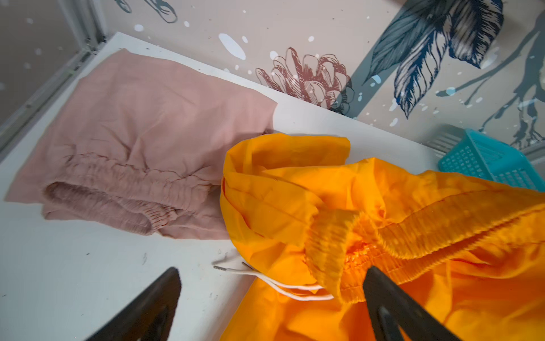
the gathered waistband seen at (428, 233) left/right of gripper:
Right
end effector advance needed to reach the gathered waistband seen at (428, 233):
7.6 cm
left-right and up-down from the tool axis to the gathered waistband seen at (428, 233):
15.5 cm to the right, then 5.1 cm down
